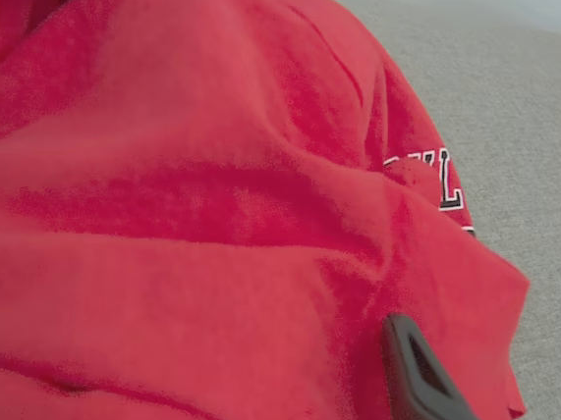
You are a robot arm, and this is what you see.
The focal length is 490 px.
In camera coordinates, the surface at <554, 277> has a depth of 20 cm.
From the viewpoint of this photo, the surface at <453, 53> is 29 cm away.
From where the picture was taken, the surface at <456, 4> is about 62 cm away.
